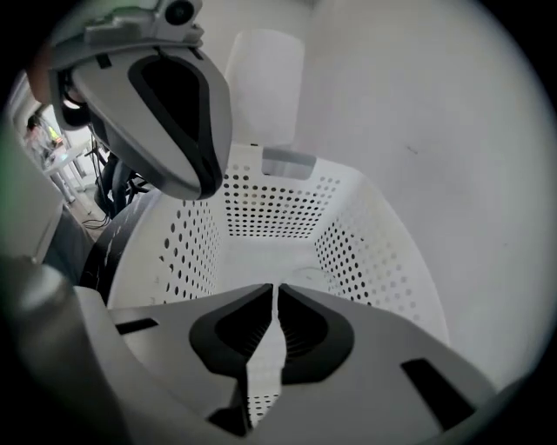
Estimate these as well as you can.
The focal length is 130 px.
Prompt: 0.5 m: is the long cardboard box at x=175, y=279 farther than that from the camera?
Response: I don't see a long cardboard box.

Prompt: Locate the basket and estimate the distance from the camera (m).
Response: x=274, y=209, 0.25 m

Prompt: Can you tell how far the point at x=337, y=245 is from the camera? Roughly is fine. Use a full sentence.
Response: The z-distance from the camera to the point at x=337, y=245 is 0.24 m.

